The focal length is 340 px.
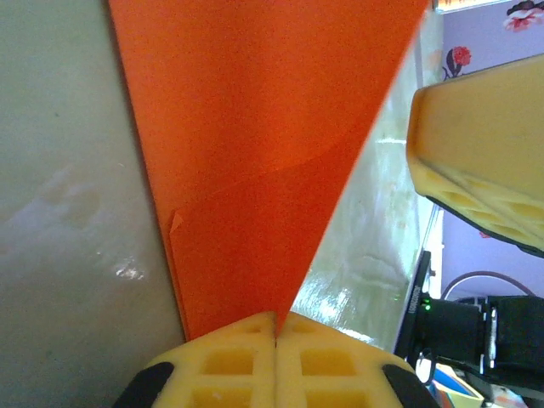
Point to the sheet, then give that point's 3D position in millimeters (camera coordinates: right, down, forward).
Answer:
[255, 127], at (-4, -20, 88)

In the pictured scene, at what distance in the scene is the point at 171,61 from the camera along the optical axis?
6.7 cm

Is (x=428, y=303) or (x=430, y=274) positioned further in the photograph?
(x=430, y=274)

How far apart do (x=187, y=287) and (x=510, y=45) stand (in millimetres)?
581

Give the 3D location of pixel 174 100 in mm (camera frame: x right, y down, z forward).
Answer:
(-20, -21, 68)

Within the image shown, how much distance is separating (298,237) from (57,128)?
0.211 feet

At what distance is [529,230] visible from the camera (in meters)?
0.08

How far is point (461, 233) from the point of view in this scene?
2.094 feet

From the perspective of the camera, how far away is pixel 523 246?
0.10 metres

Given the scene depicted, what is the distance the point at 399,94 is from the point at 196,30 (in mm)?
221

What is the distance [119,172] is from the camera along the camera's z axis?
62mm

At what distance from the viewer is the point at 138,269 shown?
6.7 centimetres

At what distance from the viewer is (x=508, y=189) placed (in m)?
0.06

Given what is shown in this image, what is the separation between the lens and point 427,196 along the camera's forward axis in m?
0.10

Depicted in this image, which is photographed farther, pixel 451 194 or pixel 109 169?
pixel 451 194

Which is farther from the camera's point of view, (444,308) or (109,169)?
(444,308)

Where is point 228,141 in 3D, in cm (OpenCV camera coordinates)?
(-1.1, -1.5, 8.2)
